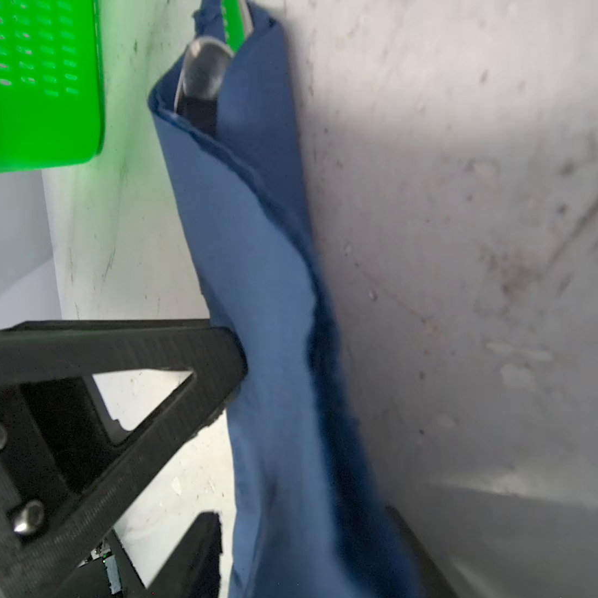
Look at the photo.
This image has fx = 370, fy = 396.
(1) How far up or down in the gripper frame must the TCP shift to be aligned with the green basket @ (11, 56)? (Unit: millimeters)
Solution: That's 118 mm up, gripper frame.
(2) side-to-side offset of the green basket from fingertips
(Unit: millimeters)
Solution: Approximately 161 mm left.
(3) Tool tip moves 300 mm along its heading. Still short of the green basket afterwards? Answer yes or no.
Solution: No
